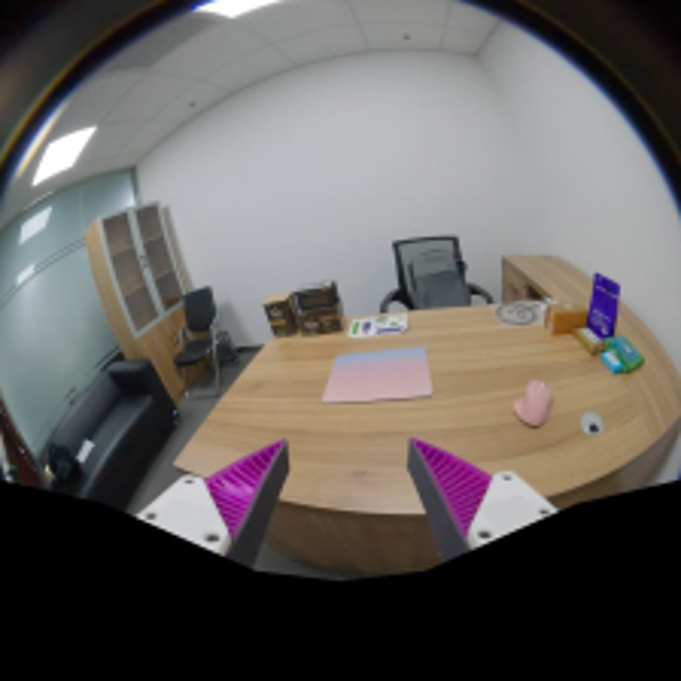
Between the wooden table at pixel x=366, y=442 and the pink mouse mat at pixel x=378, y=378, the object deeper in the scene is the pink mouse mat.
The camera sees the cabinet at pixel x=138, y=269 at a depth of 1.8 meters.
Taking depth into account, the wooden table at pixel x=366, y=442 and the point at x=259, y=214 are 2.1 meters apart.
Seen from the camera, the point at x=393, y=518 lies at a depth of 0.3 meters.
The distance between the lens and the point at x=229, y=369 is 2.5 meters.
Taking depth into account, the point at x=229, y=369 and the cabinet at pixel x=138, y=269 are 1.3 meters apart.
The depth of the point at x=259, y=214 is 2.0 meters.
